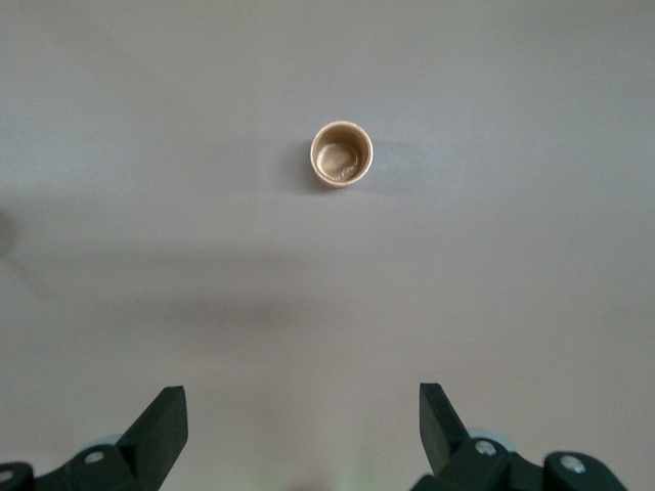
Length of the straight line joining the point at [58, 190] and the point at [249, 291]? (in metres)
Around 0.344 m.
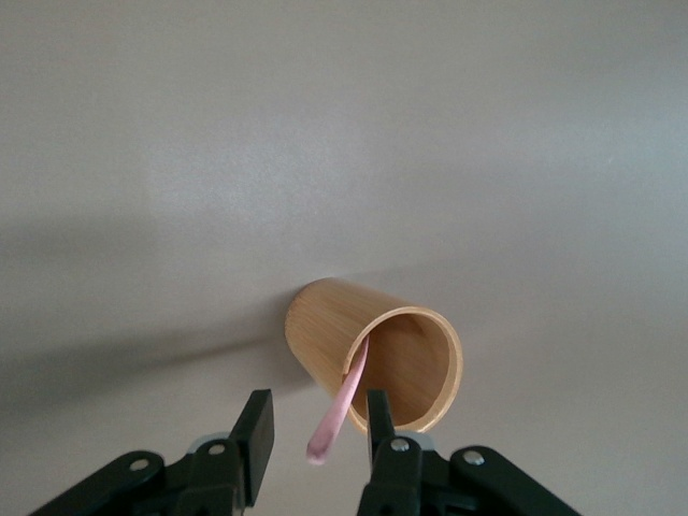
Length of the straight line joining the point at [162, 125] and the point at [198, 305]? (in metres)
Around 0.133 m.
